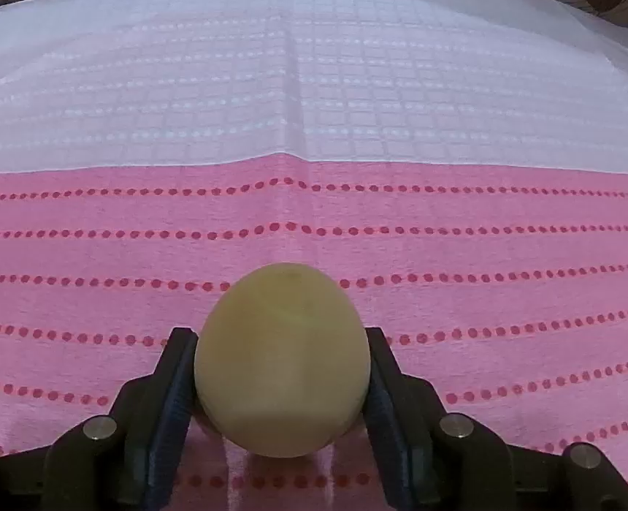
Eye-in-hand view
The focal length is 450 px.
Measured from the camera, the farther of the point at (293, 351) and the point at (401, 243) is the point at (401, 243).
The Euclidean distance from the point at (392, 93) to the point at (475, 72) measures 0.06 m.
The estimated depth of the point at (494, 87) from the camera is 0.21 m.
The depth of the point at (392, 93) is 0.20 m.
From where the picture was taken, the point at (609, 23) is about 0.30 m away.
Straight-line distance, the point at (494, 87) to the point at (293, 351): 0.19 m.
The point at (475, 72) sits 0.22 m from the camera.
